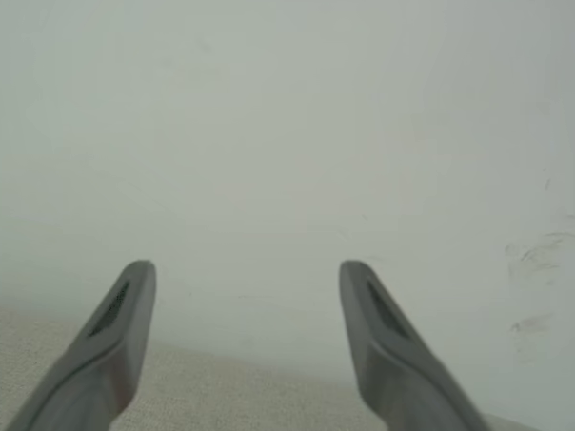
what depth is point (297, 420) at
Tell me briefly.
37.7 cm from the camera.
How far is the pale wall at pixel (247, 100) to point (146, 49)? Tell me briefly.
Roughly 13.5 cm.
What is the distance between the camera and point (38, 273)? Tell me briefly.
The camera is 63.3 cm from point (38, 273).
Depth estimate for the pale wall at pixel (247, 100), please. Tell me briefly.
Roughly 56.1 cm.
What distance is point (158, 248) from the camera at? Tell me briefly.
Close to 61.4 cm.
Check whether the distance from the camera to point (146, 49) is below 100 cm.
Yes.
Which is closer to where the photo was taken from, point (252, 304) or point (450, 84)? Tell me briefly.
It's point (450, 84).
